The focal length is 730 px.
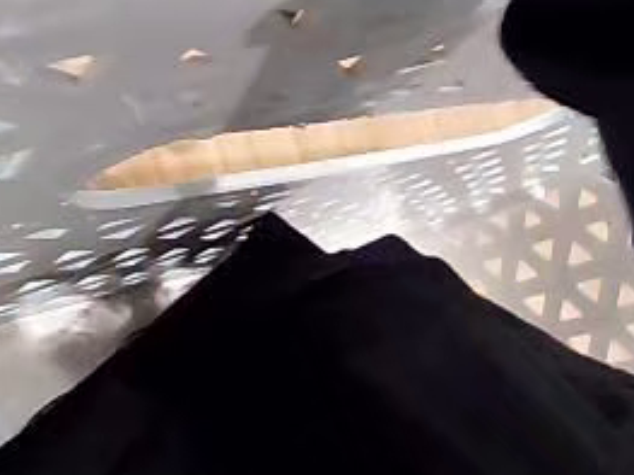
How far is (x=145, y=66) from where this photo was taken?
109 mm

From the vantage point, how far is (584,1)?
0.062 m

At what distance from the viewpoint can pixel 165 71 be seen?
0.110 metres

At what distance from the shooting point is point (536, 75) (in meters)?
0.078

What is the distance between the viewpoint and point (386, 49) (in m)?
0.119

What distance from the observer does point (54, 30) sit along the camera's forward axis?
99 mm
